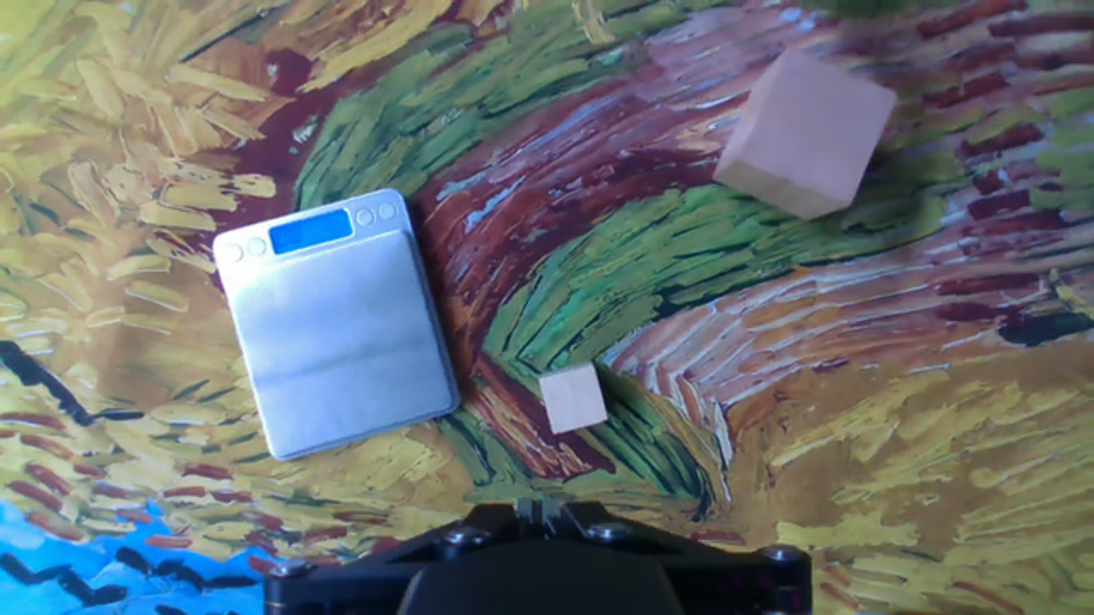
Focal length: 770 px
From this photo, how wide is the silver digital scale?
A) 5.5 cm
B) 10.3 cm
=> B)
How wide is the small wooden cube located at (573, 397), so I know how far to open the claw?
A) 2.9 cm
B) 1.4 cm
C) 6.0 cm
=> A)
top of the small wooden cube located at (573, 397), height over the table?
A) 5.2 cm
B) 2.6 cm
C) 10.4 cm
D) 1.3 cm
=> B)
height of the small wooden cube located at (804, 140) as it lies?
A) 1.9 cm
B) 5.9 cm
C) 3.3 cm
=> B)
